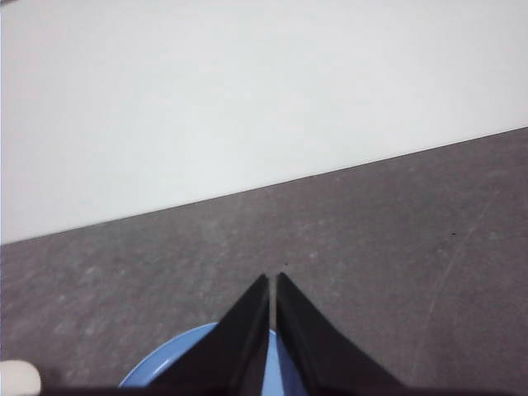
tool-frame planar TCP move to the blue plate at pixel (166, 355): 11.4 cm to the left, then 23.8 cm down
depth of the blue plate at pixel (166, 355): 40.8 cm
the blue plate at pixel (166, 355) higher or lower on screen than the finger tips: lower
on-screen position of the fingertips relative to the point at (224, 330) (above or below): above
